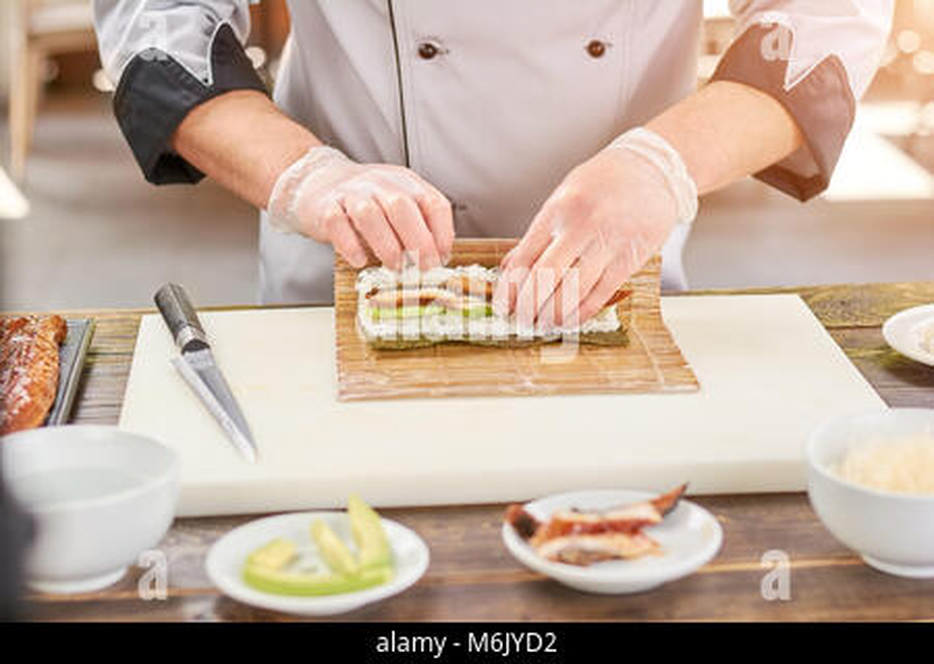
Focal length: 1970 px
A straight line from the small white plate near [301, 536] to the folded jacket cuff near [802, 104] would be 0.64 m long.
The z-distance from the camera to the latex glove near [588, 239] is 1.50 m.
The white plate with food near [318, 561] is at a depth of 1.18 m.
